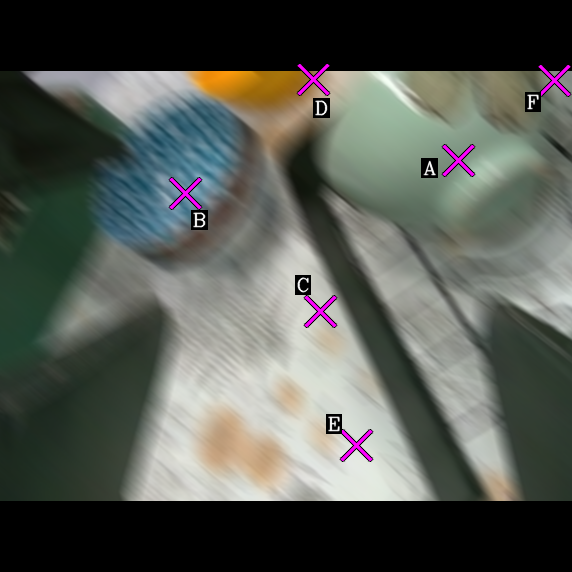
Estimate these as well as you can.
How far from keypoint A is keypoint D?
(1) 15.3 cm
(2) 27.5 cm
2
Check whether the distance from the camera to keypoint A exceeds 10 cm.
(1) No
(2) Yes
2
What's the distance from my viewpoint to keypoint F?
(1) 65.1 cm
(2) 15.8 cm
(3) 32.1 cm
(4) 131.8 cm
3
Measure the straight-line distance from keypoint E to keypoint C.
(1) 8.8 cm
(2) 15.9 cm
1
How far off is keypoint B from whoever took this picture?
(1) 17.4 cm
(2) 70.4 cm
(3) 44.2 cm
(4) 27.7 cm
3
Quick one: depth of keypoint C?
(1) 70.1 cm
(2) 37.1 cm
2
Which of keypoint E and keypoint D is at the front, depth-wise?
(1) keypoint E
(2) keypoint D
1
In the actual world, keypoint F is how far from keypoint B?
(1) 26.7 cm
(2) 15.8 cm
1
